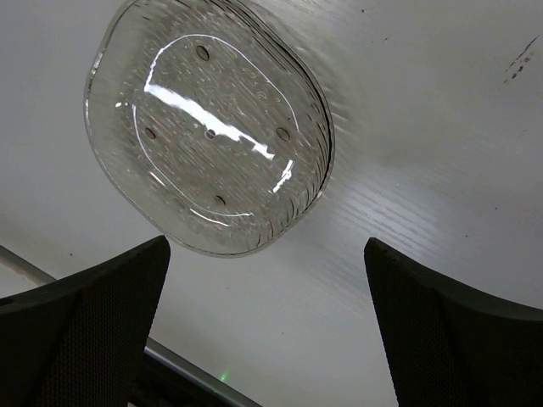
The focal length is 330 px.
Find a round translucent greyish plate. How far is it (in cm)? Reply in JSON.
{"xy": [209, 127], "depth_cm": 20.0}
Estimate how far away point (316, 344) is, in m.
0.257
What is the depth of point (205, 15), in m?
0.172
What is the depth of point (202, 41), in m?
0.178
